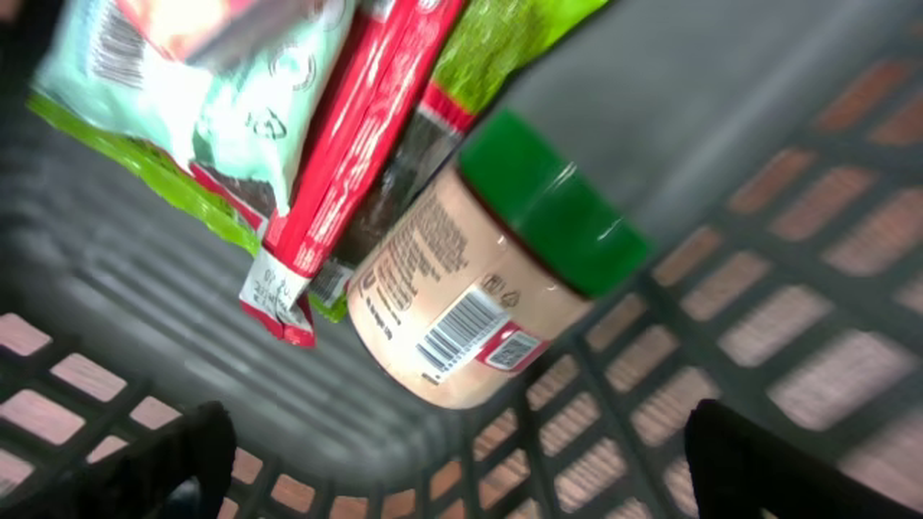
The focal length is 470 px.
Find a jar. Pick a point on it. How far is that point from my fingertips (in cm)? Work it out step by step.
Where the fingertips would meet: at (458, 426), depth ≈ 9.5 cm
Jar: at (508, 247), depth ≈ 12.6 cm
Ahead = object depth − fingertip depth = 12.6 − 9.5 = 3.1 cm
Right of the fingertips ≈ 1.3 cm
Down from the fingertips ≈ -3.7 cm
Straight-line distance = √(ahead² + right² + down²) = √(3.1² + 1.3² + (-3.7)²) = 5.0 cm
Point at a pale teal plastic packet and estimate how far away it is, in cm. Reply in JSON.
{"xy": [228, 120], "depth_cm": 13.5}
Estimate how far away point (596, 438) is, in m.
0.155
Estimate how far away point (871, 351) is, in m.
0.104
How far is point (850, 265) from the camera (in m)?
0.118
